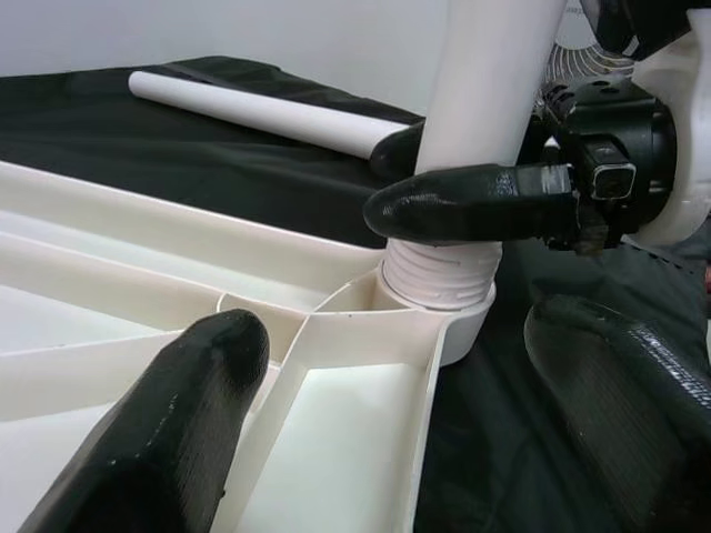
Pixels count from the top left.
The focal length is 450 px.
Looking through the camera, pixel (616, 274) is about 0.300 m away.
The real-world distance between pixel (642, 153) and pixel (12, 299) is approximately 0.257 m.
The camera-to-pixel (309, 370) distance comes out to 0.186 m.
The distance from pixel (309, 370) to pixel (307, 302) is 0.043 m.
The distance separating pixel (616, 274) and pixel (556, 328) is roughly 0.249 m.
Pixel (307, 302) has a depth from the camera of 0.220 m.
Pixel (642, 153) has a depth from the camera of 0.143 m.
